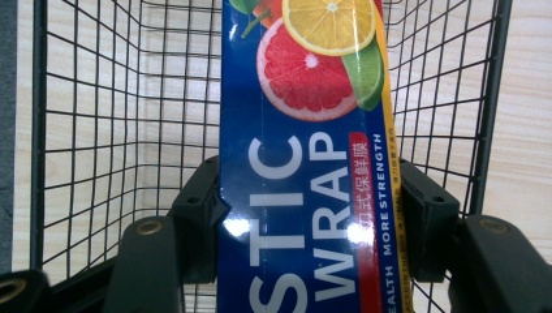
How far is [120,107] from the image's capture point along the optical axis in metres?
0.159

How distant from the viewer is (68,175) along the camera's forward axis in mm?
164

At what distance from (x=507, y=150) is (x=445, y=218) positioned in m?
0.158

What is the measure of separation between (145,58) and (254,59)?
0.117m

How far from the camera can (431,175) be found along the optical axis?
0.178m

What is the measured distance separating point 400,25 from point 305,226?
0.156 meters

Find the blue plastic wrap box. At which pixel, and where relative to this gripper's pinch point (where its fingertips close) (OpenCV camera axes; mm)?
[302,196], offset (-4, 2, -49)

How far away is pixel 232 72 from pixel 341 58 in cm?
2.7

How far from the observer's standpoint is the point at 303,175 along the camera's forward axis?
0.065 meters

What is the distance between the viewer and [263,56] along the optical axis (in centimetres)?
6.9

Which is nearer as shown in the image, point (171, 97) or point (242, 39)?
point (242, 39)

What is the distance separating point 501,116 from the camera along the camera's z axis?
17.7 cm

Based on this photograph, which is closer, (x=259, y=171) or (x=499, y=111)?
(x=259, y=171)

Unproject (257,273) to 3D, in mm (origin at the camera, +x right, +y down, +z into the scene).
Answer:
(-4, 26, 63)

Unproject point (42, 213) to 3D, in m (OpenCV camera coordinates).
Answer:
(-0.077, 0.018, 0.092)

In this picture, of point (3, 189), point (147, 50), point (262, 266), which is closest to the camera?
point (262, 266)

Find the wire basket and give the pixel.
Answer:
[98,131]

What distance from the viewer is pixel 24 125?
160 millimetres

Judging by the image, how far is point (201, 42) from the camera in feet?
0.526
